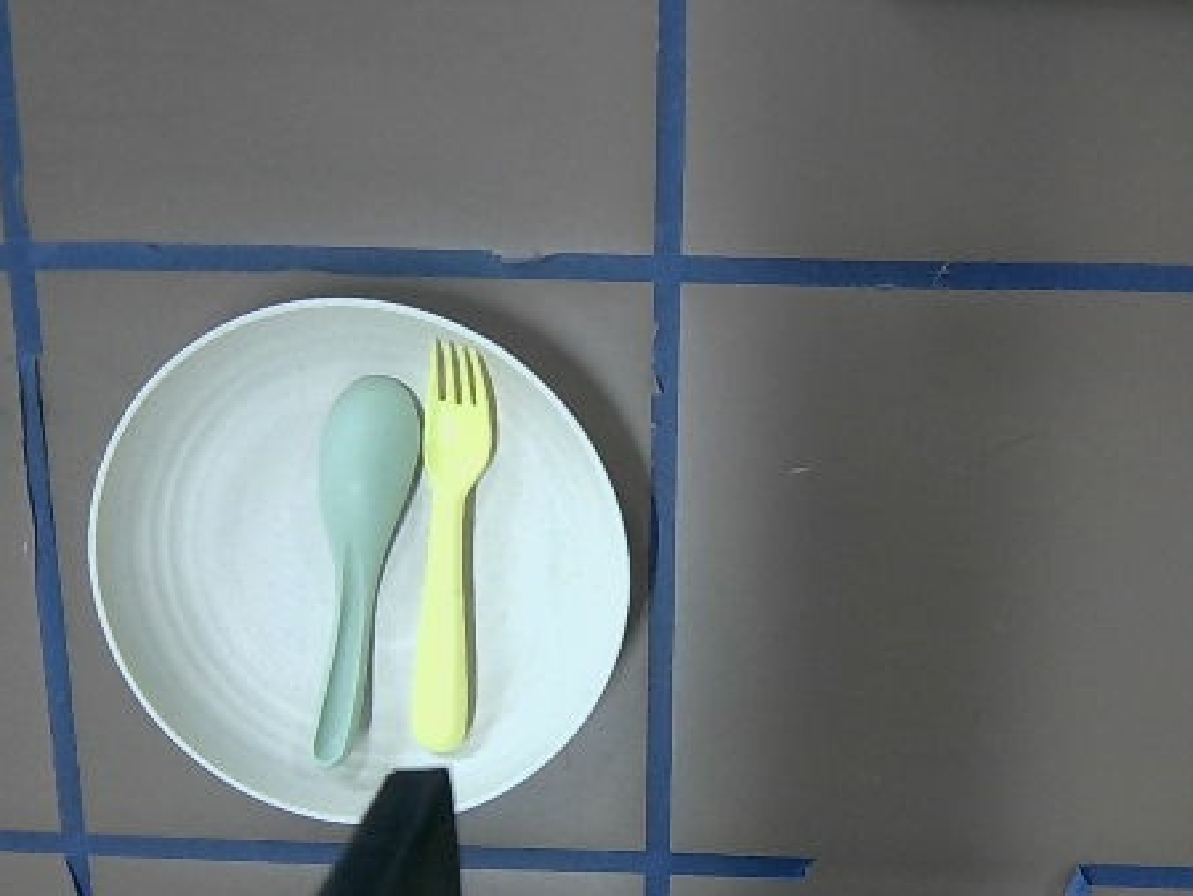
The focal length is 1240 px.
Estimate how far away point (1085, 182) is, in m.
0.439
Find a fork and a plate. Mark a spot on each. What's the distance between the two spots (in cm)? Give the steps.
Fork: at (458, 445), depth ≈ 45.5 cm
Plate: at (211, 554), depth ≈ 47.5 cm
Difference across the image ≈ 10.7 cm
Depth difference = 47.5 - 45.5 = 2.0 cm
Straight-line distance = √(difference across the image² + depth difference²) = √(10.7² + 2.0²) = 10.9 cm
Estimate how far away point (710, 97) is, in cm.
43.5
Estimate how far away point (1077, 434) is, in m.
0.459
